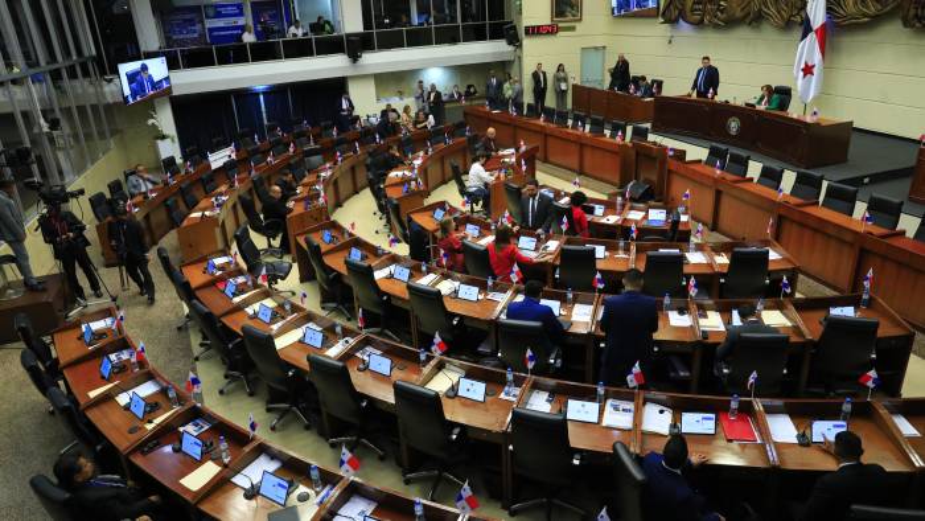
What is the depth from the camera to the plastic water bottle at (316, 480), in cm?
427.7
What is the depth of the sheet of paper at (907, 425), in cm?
444.5
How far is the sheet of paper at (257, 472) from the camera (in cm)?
454.3
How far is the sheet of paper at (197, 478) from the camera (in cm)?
449.2
